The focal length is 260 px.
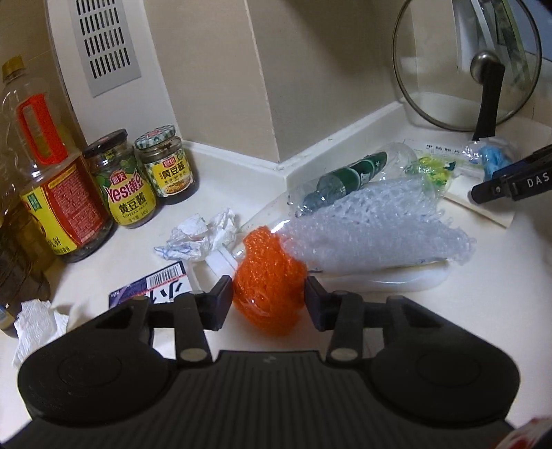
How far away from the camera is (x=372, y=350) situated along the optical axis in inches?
5.59

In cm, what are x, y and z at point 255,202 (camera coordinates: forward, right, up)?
(28.7, -1.5, 1.8)

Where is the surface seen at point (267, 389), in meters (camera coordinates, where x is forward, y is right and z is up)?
(0.048, 0.000, -0.037)

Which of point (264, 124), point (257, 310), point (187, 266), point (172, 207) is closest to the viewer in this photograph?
point (257, 310)

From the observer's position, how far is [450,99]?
40.1 centimetres

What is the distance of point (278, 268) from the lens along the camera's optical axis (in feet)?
0.46

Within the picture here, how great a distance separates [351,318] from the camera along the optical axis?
3.17 inches

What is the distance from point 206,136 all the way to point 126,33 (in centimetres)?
21.1

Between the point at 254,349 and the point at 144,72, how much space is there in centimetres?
37.8

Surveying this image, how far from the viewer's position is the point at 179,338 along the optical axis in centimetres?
6.7

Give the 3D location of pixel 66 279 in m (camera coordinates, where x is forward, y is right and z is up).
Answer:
(0.252, -0.266, -0.080)

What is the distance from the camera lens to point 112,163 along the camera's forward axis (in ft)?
0.86

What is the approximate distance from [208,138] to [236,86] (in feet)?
0.35

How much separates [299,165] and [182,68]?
200 millimetres

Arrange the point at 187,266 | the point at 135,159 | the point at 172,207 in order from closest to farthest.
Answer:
the point at 187,266 < the point at 135,159 < the point at 172,207

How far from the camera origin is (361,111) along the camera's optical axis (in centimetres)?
30.9

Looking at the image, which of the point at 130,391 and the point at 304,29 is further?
the point at 304,29

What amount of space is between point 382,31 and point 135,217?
1.477 feet

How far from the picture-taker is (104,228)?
0.980ft

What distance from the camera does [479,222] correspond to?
20.2cm

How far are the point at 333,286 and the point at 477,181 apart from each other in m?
0.22

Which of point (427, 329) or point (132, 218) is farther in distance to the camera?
point (132, 218)

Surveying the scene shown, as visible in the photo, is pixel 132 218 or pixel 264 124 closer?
pixel 264 124
